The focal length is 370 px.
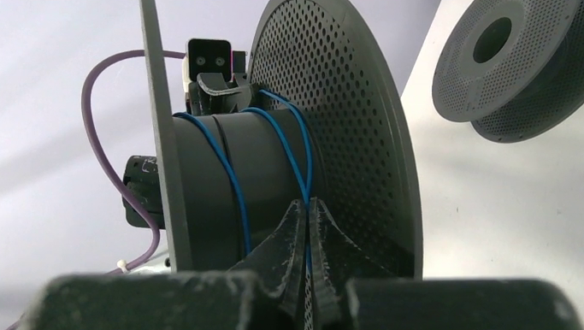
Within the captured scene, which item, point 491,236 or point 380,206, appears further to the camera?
point 491,236

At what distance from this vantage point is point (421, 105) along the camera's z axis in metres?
0.635

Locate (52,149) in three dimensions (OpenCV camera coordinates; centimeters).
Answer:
(-43.7, -2.9, 69.5)

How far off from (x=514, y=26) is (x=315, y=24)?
0.321 m

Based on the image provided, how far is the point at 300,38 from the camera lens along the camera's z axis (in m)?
0.168

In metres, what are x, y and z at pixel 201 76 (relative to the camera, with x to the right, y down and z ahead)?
(-0.080, -0.079, 0.333)

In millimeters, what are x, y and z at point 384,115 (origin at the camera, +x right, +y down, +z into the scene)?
(30, -16, 120)

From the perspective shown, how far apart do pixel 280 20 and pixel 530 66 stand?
265 mm

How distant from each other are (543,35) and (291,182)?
1.010 feet

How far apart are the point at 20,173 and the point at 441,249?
0.728 meters

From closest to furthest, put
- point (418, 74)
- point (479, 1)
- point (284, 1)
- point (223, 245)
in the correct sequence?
1. point (223, 245)
2. point (284, 1)
3. point (479, 1)
4. point (418, 74)

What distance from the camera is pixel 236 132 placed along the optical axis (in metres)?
0.170

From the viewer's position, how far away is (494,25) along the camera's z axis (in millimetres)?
406

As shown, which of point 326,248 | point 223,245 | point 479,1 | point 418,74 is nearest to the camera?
point 326,248

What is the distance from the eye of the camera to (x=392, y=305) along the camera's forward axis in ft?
0.102

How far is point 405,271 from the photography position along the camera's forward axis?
0.121 m

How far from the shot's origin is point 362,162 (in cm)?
13.6

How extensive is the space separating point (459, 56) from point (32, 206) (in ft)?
2.510

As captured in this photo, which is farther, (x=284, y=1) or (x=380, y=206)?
(x=284, y=1)

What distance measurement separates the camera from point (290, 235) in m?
0.102

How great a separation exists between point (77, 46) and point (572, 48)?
0.751 m

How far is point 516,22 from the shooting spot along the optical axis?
36.6 cm

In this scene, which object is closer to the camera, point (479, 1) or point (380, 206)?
point (380, 206)
